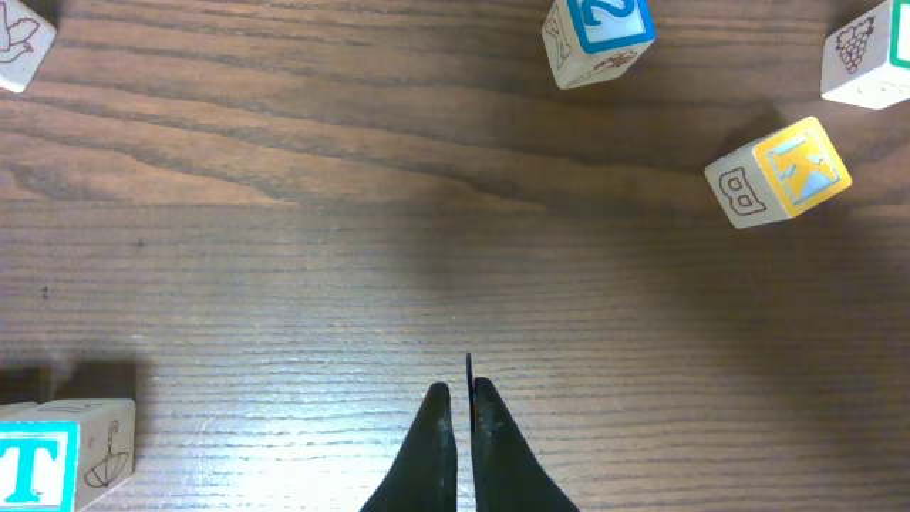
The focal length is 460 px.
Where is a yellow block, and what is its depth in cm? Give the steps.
Position in the image: (801, 162)
Opposite edges: (782, 131), (822, 201)
Size in pixels = √((822 - 782)² + (201 - 131)²) = 81 px
Physical size ≈ 3.0 cm
Distance = focal length · physical size / size in pixels = 460 · 3.0 / 81 = 17.0 cm
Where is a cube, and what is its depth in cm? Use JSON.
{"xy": [868, 49], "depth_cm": 18.7}
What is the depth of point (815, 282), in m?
0.198
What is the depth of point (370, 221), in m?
0.186
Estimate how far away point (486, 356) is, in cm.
18.5
